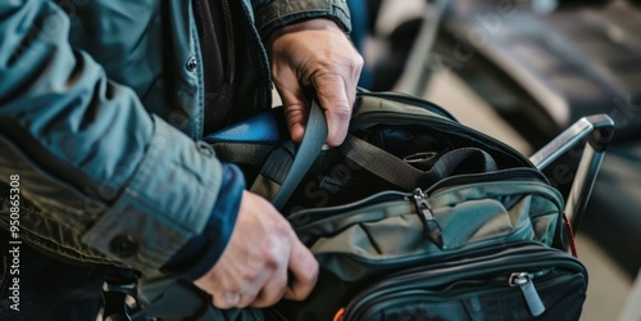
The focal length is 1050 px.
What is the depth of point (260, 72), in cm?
123.9
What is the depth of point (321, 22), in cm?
130.7
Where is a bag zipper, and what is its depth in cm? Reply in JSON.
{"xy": [410, 197], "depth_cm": 112.2}
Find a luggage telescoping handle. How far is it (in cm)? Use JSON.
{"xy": [587, 162], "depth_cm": 131.7}
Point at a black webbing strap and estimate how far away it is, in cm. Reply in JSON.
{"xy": [410, 172], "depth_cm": 117.6}
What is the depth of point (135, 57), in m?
1.078
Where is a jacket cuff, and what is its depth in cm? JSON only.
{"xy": [160, 202], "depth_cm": 97.7}
